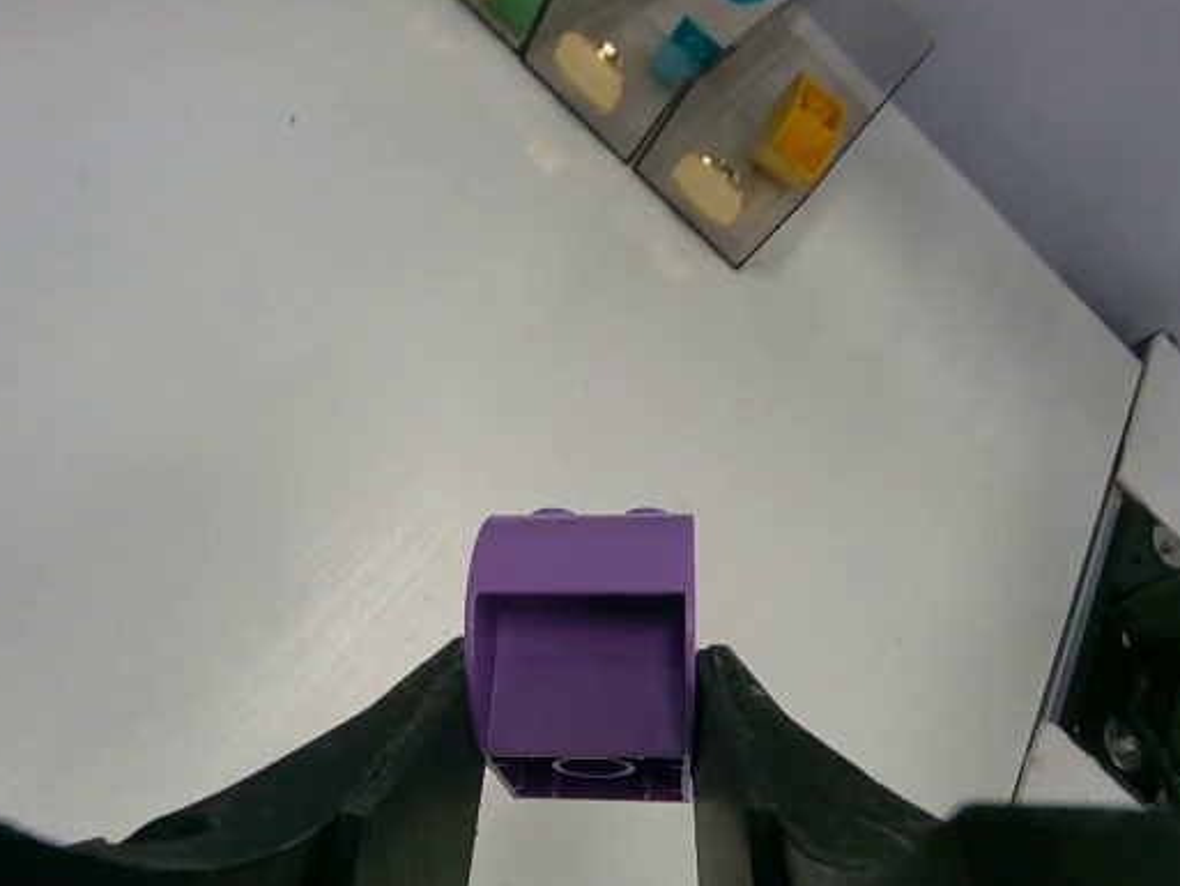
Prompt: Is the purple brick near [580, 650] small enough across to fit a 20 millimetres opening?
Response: No.

